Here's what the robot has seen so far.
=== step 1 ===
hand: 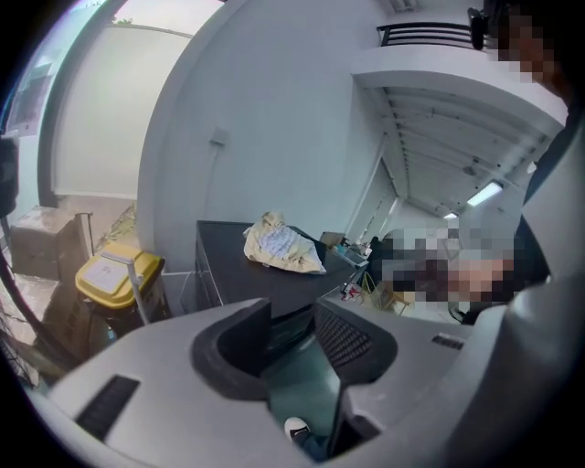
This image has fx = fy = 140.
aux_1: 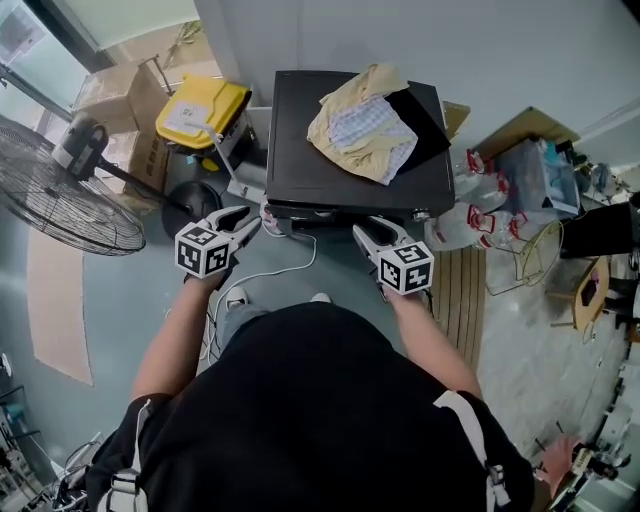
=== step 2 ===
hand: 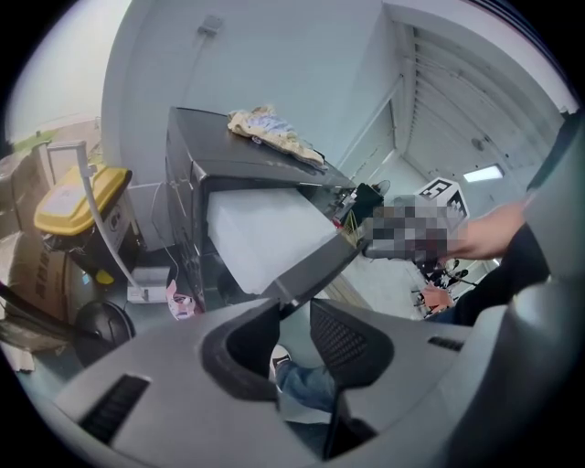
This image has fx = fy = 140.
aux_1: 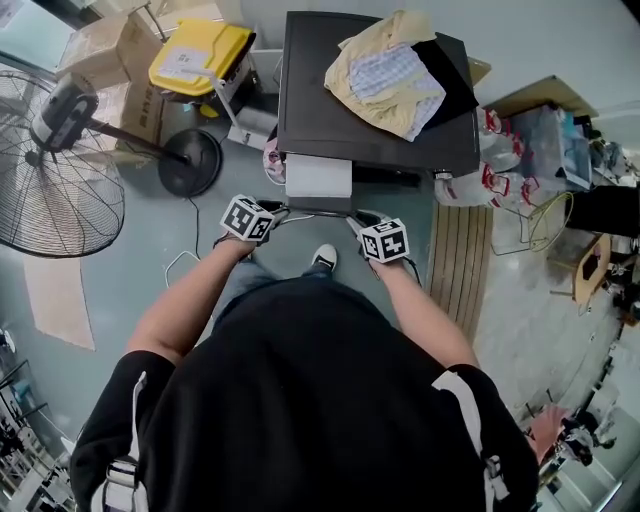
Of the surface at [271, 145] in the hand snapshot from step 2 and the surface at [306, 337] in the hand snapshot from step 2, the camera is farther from the surface at [306, 337] in the hand snapshot from step 2.
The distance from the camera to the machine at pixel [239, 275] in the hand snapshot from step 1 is 13.4 inches.
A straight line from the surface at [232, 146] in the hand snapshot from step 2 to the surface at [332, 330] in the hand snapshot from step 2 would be 10.9 inches long.
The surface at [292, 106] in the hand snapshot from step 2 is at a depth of 30.4 inches.
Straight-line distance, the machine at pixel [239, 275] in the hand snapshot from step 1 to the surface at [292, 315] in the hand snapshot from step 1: 6.6 inches.
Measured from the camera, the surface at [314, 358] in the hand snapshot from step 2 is 28.5 inches away.
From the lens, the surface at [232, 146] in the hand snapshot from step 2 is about 7.9 inches away.
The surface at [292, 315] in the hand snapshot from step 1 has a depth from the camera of 11.4 inches.
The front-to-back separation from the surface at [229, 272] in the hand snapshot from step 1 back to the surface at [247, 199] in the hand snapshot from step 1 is 21.9 inches.
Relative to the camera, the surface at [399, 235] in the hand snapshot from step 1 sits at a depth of 127.5 inches.
